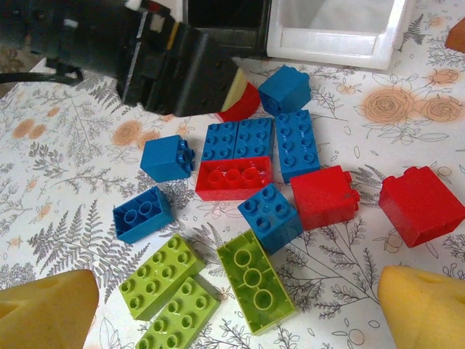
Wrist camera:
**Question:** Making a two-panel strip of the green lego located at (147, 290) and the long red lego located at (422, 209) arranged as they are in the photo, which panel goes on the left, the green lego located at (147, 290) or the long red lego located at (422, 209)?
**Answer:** the green lego

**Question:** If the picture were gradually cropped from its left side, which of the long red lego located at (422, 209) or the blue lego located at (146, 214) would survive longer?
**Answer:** the long red lego

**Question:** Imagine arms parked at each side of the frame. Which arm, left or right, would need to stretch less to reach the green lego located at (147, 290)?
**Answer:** left

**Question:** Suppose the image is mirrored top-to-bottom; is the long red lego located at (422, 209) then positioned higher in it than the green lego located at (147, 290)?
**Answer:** no

